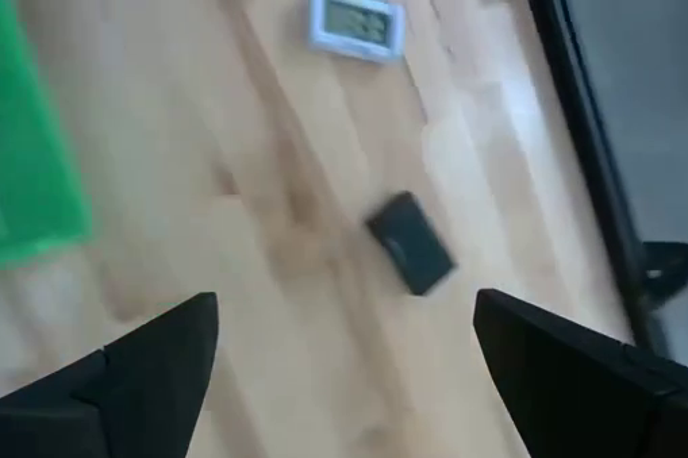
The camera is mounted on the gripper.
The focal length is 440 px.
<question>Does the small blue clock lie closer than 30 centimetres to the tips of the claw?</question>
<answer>yep</answer>
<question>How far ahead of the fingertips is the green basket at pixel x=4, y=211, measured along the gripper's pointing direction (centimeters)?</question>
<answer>11.1 centimetres from the fingertips.</answer>
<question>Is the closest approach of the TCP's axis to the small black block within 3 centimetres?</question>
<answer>nope</answer>
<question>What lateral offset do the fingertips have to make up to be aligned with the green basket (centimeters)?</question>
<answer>Looks like 16.5 centimetres to the left.</answer>
